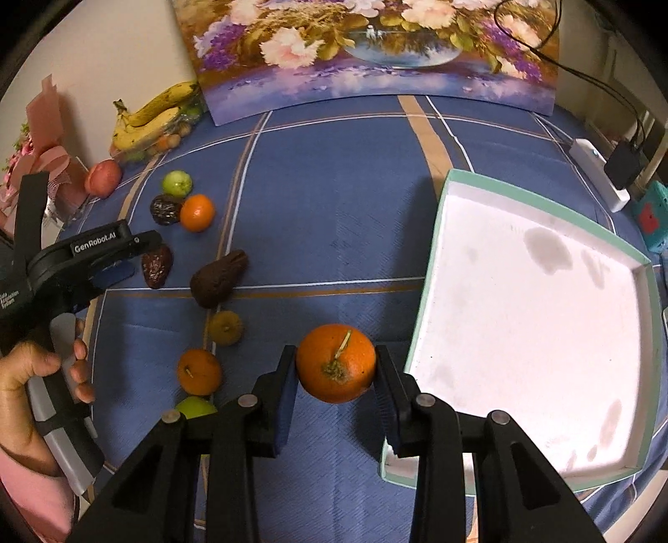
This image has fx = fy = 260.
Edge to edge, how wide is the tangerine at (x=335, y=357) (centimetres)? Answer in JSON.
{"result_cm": 3.3}
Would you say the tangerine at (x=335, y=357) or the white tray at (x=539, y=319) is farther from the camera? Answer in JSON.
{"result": "white tray"}
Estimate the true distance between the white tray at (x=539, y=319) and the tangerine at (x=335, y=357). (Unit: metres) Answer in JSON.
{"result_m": 0.165}
